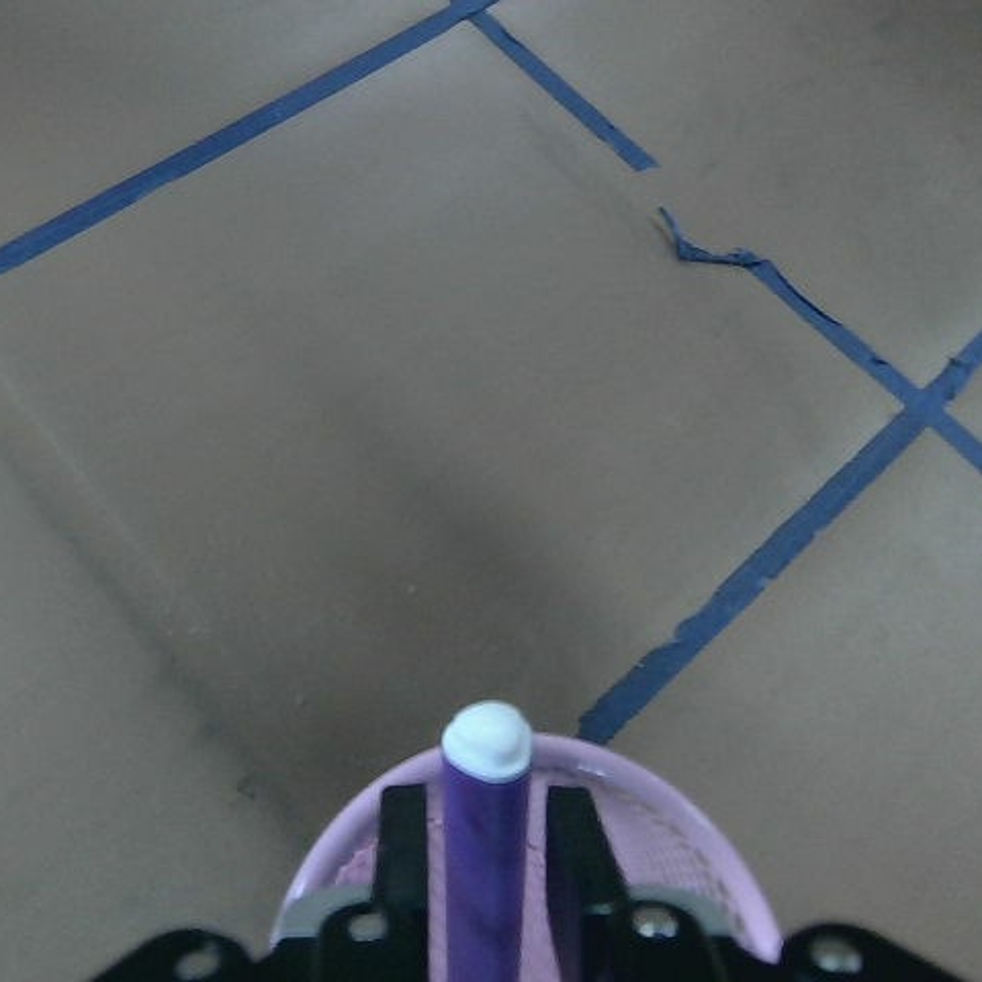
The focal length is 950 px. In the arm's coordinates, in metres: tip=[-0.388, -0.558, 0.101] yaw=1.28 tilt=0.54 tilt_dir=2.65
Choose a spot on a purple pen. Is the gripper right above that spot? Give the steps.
Purple pen: pixel (487, 737)
Going straight down, the gripper lands at: (495, 834)
Offset right in the image: about -0.006 m
Offset up in the image: about 0.012 m
Image right, in the arm's axes = (cos(yaw), sin(yaw)) = (cos(1.28), sin(1.28)) = (0.287, 0.958)
Image up, in the arm's axes = (-sin(yaw), cos(yaw)) = (-0.958, 0.287)
Move = offset right * image right + offset up * image up = -0.006 * (0.287, 0.958) + 0.012 * (-0.958, 0.287) = (-0.013, -0.002) m
Target = tip + move = (-0.388, -0.558) + (-0.013, -0.002) = (-0.401, -0.560) m
Length of the move = sqrt((-0.013)^2 + (-0.002)^2) = 0.013 m
Lined up (within 0.02 m)? 0.013 < 0.02, so yes
